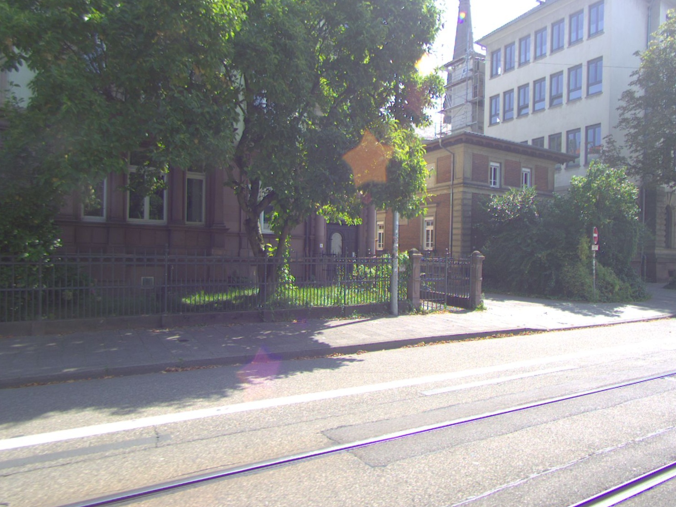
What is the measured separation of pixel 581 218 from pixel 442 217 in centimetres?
716

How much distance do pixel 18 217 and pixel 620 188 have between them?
18657 mm

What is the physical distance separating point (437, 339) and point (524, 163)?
759 inches

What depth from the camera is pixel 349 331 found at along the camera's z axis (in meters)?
9.24

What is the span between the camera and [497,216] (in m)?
21.7

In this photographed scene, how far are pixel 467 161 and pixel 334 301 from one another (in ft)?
47.8

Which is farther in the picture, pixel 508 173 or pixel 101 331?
pixel 508 173

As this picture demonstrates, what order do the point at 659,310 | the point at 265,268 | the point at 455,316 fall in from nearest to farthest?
the point at 455,316 < the point at 265,268 < the point at 659,310

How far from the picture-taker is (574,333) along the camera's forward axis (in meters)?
9.94

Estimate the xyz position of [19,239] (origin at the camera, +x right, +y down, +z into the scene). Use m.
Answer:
(-5.56, -0.24, 7.74)

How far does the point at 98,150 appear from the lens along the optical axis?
7.04 meters

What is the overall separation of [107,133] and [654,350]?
9.98 m

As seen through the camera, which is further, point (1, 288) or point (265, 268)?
point (265, 268)

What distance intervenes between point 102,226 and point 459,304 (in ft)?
34.6

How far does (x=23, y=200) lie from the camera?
25.5 ft

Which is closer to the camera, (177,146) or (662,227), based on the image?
(177,146)

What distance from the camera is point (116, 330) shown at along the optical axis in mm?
8318

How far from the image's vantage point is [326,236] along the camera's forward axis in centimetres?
1792

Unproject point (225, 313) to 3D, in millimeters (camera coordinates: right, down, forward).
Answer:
(-2451, 1246, 9676)

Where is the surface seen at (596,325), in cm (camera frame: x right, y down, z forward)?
(666, 179, 1153)

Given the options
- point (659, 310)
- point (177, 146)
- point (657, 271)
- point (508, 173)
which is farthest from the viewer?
point (657, 271)

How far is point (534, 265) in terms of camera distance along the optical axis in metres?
19.0

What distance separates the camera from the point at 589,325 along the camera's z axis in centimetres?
1169
